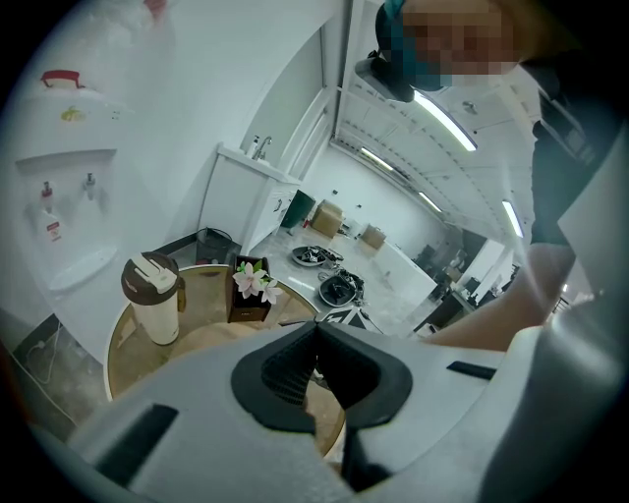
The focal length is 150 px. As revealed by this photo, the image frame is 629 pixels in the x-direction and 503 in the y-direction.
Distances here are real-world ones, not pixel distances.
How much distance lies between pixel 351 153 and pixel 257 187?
16.404ft

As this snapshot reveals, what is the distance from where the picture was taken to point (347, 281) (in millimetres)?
1586

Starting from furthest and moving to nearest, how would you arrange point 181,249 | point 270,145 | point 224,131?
point 270,145 → point 181,249 → point 224,131

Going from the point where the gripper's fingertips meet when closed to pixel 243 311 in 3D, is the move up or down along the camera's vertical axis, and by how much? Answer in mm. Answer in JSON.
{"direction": "down", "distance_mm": 102}

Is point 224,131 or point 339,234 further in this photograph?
point 339,234

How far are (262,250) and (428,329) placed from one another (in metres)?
2.839

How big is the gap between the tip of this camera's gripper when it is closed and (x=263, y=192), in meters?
0.955

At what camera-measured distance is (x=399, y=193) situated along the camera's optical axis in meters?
4.986

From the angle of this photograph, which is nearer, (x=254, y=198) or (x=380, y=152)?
(x=254, y=198)

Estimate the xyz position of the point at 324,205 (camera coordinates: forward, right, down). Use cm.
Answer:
(344.6, 28.5, -104.8)

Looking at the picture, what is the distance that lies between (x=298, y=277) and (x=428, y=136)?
3486 millimetres

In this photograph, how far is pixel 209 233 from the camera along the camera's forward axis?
3.489ft

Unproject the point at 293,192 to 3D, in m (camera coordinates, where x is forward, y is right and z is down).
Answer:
(1.598, -0.220, -0.650)

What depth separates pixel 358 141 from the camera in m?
3.903

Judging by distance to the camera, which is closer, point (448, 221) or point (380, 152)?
point (380, 152)

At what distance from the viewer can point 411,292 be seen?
98.05 inches

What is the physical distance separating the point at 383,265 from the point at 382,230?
9.367ft

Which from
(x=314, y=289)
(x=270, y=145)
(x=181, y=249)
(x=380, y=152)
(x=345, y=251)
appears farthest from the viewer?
(x=380, y=152)

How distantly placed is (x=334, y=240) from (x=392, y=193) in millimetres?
3543

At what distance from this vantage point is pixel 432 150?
2303 millimetres

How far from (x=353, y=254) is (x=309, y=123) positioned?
107.90 inches

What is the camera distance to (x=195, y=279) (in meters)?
0.384

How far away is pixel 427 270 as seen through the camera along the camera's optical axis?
4.980 meters

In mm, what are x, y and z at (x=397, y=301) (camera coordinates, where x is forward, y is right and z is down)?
(2272, 1457, 891)

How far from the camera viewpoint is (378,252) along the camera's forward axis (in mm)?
3767

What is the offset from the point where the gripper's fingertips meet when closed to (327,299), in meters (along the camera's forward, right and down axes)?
(1.259, 0.134, 0.422)

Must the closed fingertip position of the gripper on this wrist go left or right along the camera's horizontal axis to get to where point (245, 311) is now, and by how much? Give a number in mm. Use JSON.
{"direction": "left", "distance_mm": 177}
